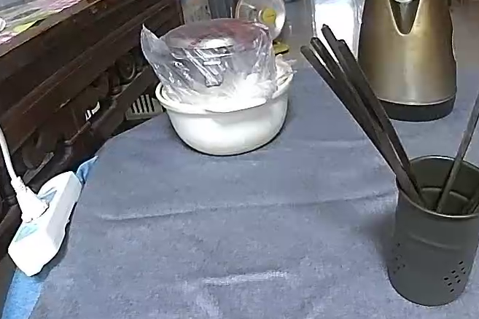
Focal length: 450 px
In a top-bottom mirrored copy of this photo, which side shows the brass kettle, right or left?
right

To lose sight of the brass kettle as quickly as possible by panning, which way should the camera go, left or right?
left

